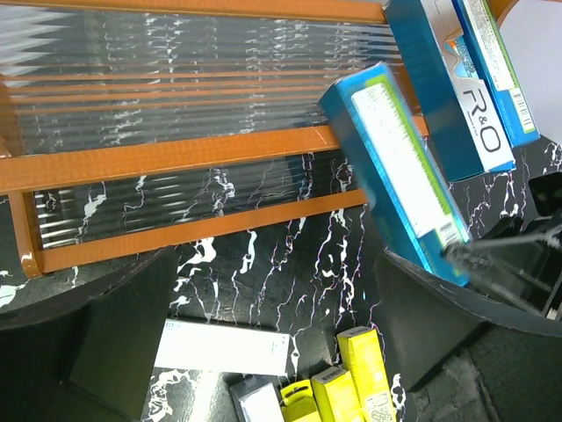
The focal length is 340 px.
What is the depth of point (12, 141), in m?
0.33
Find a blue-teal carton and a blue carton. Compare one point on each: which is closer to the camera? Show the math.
Blue-teal carton: pixel (483, 40), depth ≈ 33.1 cm
Blue carton: pixel (418, 219), depth ≈ 26.0 cm
Depths: 26.0 < 33.1
Closer to the camera: blue carton
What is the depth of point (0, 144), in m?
0.28
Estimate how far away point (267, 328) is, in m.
0.40
